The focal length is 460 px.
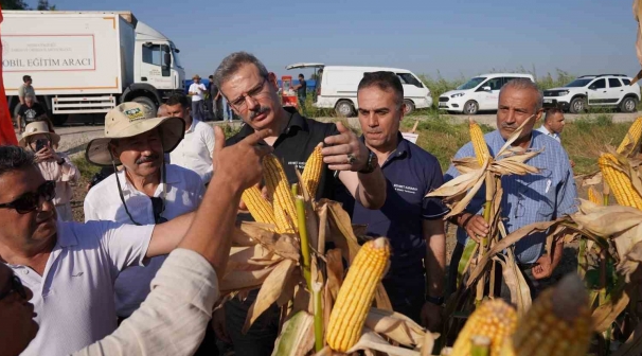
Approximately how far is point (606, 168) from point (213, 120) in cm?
1874

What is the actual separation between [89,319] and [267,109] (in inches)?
50.5

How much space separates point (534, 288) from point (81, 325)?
2897 millimetres

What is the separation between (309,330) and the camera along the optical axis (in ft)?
4.73

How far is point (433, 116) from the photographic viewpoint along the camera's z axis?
1590 centimetres

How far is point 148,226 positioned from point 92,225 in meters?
0.23

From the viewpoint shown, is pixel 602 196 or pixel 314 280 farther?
pixel 602 196

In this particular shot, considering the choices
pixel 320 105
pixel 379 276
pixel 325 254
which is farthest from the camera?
pixel 320 105

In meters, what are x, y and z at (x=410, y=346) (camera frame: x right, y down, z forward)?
(0.32, 0.60, 1.63)

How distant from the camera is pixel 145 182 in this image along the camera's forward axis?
256 centimetres

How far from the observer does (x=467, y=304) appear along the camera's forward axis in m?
2.88

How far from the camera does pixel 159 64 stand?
19.2m

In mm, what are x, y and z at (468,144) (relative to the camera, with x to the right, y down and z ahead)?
(1084, -245, 3380)

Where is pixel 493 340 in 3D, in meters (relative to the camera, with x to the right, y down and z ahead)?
(0.34, 0.32, 0.90)

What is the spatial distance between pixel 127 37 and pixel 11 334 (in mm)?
20286

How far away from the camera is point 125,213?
2458 millimetres

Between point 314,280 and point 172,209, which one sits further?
point 172,209

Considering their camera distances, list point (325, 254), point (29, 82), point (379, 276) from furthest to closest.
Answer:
point (29, 82)
point (325, 254)
point (379, 276)

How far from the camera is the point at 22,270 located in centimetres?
170

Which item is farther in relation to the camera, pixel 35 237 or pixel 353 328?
pixel 35 237

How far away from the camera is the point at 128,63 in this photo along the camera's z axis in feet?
62.7

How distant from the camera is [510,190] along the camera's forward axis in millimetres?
3172

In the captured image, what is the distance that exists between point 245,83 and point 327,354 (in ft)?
4.83
